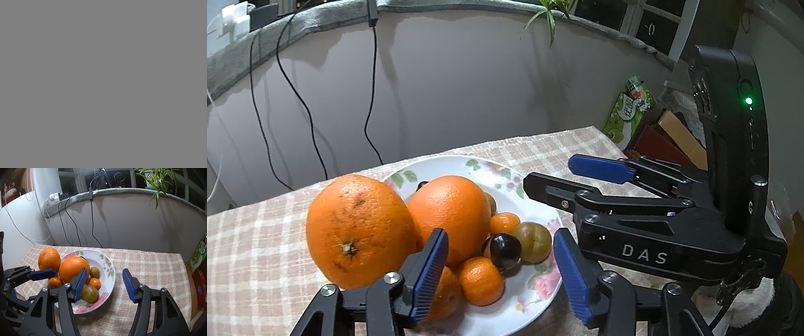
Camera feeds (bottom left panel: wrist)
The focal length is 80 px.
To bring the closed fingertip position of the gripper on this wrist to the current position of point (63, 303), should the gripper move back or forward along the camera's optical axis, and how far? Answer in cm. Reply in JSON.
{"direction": "back", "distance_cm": 7.9}

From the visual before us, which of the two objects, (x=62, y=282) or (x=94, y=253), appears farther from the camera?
(x=94, y=253)

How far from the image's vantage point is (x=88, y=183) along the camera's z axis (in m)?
0.84

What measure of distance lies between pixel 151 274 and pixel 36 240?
690 mm

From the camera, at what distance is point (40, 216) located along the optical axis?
1.416 feet

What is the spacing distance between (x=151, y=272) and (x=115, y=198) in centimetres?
31.7

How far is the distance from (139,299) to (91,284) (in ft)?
0.39

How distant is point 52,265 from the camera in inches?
5.59

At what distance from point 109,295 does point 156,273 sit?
13.6 centimetres

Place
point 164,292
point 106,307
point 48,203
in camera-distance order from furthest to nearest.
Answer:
point 48,203 → point 106,307 → point 164,292

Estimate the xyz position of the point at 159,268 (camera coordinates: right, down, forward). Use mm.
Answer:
(153, 53, 178)

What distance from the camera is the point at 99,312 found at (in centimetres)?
12.7

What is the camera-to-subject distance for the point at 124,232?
1.328ft

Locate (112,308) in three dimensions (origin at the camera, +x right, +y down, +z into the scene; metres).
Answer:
(0.017, 0.121, 0.131)

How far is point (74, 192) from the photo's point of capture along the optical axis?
0.83 meters

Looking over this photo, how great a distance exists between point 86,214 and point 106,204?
0.411 feet

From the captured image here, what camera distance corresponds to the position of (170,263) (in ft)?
0.59

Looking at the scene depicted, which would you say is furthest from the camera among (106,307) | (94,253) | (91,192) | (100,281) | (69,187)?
(69,187)

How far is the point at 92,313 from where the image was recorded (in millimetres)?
126

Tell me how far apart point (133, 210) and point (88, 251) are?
0.27m

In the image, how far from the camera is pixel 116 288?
0.17 metres

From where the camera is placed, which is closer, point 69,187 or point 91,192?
point 91,192

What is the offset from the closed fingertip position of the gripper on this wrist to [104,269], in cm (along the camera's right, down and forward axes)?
(-0.1, 1.1, 5.6)

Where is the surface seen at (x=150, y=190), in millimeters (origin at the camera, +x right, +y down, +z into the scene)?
(195, -249, 222)

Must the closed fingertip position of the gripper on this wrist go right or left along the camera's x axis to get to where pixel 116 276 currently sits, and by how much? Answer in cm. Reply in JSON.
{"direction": "right", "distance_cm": 3.0}

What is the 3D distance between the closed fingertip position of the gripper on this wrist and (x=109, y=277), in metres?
0.04
